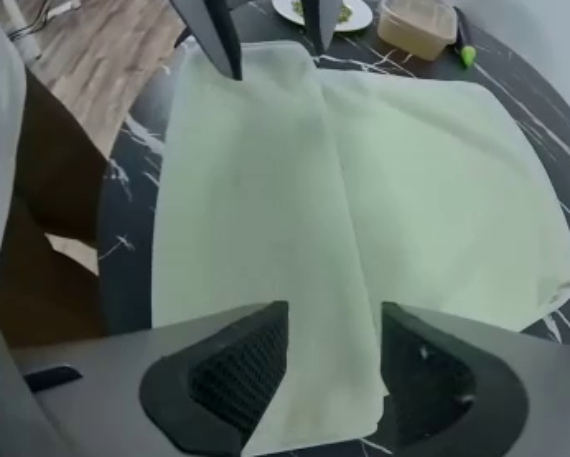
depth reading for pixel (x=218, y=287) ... 175 millimetres
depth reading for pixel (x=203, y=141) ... 209 millimetres
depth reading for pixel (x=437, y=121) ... 229 millimetres
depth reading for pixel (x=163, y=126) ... 216 millimetres
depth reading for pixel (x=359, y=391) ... 157 millimetres
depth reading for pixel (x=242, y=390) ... 92 millimetres
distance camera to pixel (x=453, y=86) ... 253 millimetres
